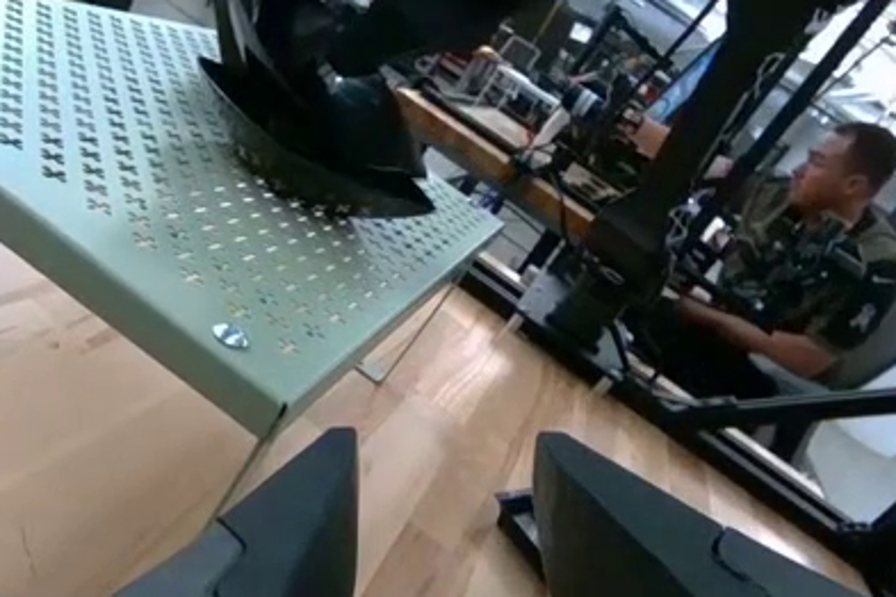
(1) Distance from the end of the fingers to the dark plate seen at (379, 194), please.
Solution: 20.9 centimeters
